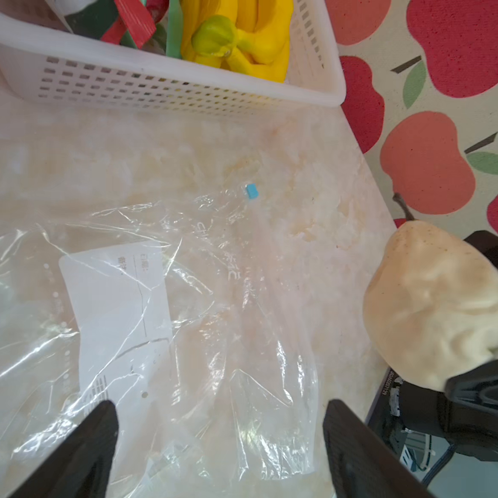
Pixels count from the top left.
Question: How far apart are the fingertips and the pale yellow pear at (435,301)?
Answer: 11.8 centimetres

